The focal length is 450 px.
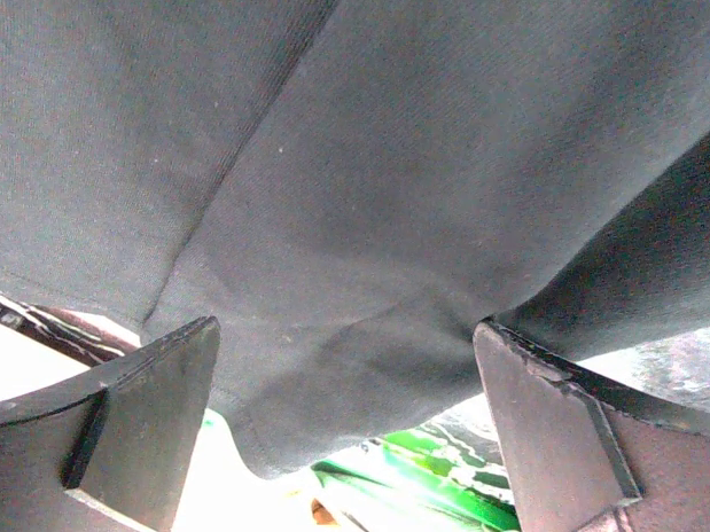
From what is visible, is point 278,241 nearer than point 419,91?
No

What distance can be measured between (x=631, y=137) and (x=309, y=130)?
2.77 inches

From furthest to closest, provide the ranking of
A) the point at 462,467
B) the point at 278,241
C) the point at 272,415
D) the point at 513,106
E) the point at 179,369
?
1. the point at 462,467
2. the point at 272,415
3. the point at 278,241
4. the point at 179,369
5. the point at 513,106

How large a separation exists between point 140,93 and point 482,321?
11.9 cm

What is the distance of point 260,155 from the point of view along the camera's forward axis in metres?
0.123

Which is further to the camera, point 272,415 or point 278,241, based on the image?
point 272,415

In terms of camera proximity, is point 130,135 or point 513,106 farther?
point 130,135

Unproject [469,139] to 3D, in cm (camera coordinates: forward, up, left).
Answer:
(10.1, 2.8, -2.6)

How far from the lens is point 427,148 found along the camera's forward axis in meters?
0.106

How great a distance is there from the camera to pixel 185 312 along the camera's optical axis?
19.7 cm

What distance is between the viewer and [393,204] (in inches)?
4.75

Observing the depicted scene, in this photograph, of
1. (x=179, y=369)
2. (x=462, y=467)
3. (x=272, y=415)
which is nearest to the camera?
(x=179, y=369)

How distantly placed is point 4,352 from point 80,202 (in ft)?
0.751

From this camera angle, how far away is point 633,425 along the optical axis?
0.222 feet

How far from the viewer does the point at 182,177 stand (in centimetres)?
14.1

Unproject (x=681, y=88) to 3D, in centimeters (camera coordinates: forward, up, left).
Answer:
(7.8, 3.1, -5.7)

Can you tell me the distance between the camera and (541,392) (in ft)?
0.325

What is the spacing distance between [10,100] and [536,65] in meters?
0.148

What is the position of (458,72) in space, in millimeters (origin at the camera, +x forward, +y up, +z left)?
(89, 38, -21)

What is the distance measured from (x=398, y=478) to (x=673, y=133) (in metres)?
0.263

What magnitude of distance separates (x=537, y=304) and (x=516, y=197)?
38 mm

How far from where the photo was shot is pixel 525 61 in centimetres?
8.4

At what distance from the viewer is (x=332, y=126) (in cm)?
10.9
